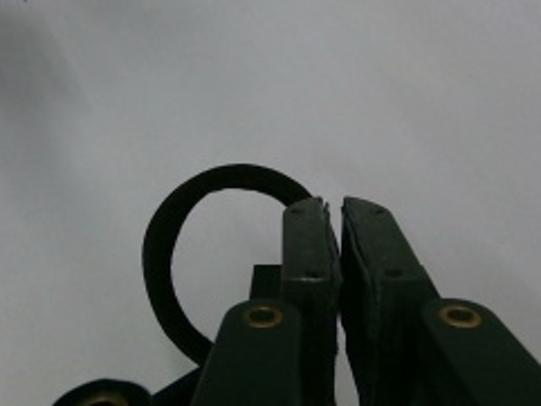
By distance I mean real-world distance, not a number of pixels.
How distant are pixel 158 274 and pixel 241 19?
149mm

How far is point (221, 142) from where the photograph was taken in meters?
0.18

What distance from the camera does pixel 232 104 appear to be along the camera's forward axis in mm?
189

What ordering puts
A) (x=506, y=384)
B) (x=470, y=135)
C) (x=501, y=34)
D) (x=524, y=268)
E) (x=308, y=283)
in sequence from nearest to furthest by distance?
(x=506, y=384)
(x=308, y=283)
(x=524, y=268)
(x=470, y=135)
(x=501, y=34)

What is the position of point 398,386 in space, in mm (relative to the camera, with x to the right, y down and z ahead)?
(20, 28, 74)

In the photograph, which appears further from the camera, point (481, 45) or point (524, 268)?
point (481, 45)

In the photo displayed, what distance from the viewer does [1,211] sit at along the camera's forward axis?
17.6 centimetres

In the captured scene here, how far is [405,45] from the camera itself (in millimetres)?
195

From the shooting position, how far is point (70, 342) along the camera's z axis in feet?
0.49

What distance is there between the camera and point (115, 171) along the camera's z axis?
0.18 m

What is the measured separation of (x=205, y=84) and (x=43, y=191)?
0.07 meters

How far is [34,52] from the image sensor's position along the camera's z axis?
0.21 m

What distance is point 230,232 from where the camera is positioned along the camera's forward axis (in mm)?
163

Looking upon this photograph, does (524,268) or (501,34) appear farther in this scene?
(501,34)

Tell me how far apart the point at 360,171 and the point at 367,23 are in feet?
0.24

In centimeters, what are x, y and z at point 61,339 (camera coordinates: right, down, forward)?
(-6.4, 4.2, 15.2)

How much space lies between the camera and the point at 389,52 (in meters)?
0.19

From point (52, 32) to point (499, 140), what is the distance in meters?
0.19

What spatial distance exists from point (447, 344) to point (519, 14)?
0.18m

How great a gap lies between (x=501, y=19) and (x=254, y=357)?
7.60 inches

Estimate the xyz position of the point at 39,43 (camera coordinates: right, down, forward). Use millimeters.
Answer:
(-100, -69, 215)

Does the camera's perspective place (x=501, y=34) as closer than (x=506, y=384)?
No

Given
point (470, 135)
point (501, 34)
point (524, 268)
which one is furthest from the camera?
point (501, 34)
